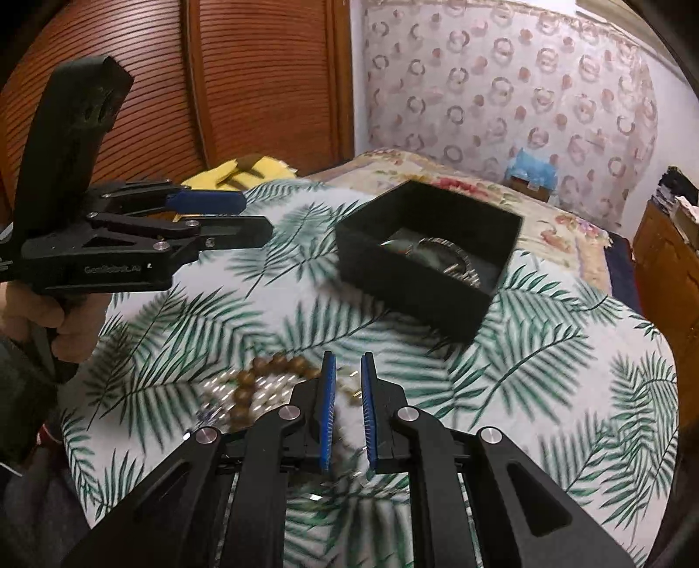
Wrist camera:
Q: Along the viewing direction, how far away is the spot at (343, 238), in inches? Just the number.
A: 8
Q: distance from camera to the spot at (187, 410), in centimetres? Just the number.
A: 15
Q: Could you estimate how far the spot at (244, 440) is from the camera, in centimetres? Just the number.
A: 6
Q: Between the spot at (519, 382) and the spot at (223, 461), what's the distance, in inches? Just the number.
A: 7
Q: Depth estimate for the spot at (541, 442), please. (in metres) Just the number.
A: 0.12
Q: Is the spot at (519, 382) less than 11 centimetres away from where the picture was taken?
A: No
